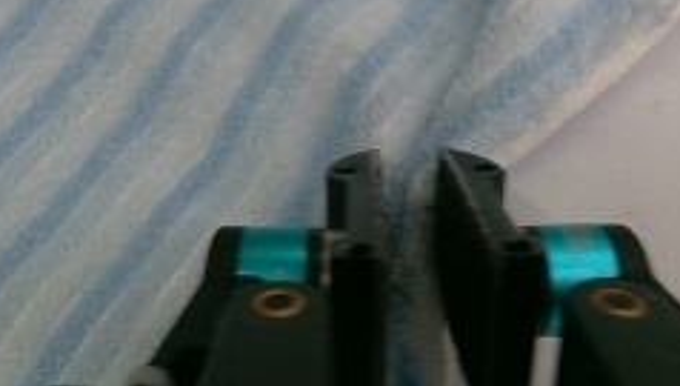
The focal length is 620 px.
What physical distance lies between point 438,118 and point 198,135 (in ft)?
0.16

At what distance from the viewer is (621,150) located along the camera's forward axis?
11.7cm

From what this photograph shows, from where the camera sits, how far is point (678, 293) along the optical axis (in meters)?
0.11

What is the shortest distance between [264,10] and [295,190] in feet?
0.14

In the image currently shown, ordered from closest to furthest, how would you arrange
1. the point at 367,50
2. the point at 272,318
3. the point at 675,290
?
the point at 272,318
the point at 675,290
the point at 367,50

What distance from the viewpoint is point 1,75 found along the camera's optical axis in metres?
0.13

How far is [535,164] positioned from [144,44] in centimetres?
8.5

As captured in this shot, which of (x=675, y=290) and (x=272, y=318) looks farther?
(x=675, y=290)

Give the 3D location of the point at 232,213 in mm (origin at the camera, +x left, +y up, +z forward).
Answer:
(20, -4, 117)

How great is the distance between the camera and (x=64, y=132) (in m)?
0.13

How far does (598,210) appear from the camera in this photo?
113 mm

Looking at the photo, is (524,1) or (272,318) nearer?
(272,318)

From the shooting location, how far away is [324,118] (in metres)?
0.12

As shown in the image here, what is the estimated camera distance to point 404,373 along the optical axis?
0.297ft

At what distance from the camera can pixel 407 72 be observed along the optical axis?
0.13m

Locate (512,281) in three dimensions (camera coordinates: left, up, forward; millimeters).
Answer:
(-20, -10, 72)

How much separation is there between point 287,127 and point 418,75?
0.094 feet
